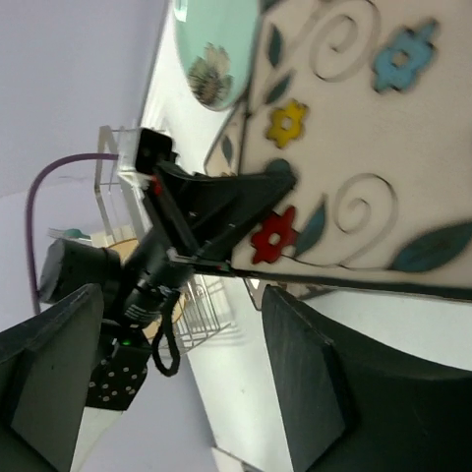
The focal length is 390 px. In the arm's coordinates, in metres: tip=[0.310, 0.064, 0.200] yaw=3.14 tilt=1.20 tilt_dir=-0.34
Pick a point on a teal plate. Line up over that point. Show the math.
Teal plate: pixel (215, 29)
Going straight down, the gripper lands at: (384, 234)
Offset right in the picture ≈ -0.334 m
Offset up in the picture ≈ 0.067 m
Picture right, in the arm's axes = (cos(yaw), sin(yaw)) = (cos(3.14), sin(3.14)) = (-1.000, 0.002)
Picture up, in the arm's axes = (-sin(yaw), cos(yaw)) = (-0.002, -1.000)
Move = offset right × picture right + offset up × picture up = -0.334 × (-1.000, 0.002) + 0.067 × (-0.002, -1.000) = (0.334, -0.068) m
Goal = tip + move = (0.310, 0.064) + (0.334, -0.068) = (0.644, -0.004) m
Length of the move = √(0.334² + (-0.068)²) = 0.341 m
Lined up to begin with (within 0.02 m)? 0.341 ≥ 0.02, so no
